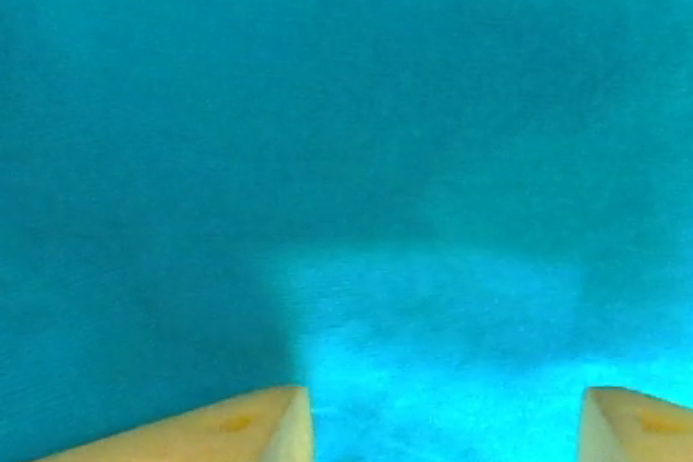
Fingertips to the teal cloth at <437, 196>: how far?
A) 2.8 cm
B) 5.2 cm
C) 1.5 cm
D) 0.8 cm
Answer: A) 2.8 cm
